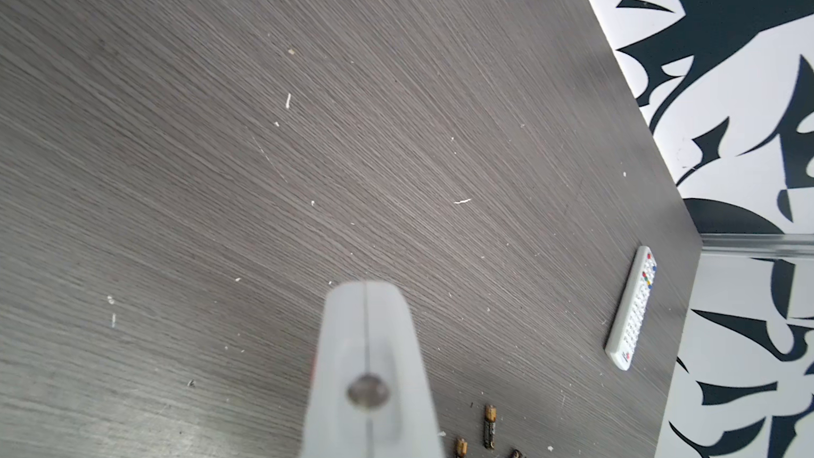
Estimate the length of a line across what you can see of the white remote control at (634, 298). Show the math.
Actual span ≈ 18.6 cm
Edges: (615, 363), (649, 250)
Span in pixels = sqrt((649 - 615)^2 + (363 - 250)^2) = 118 px
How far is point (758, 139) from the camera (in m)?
0.568
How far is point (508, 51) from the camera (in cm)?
37.8
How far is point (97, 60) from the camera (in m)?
0.191
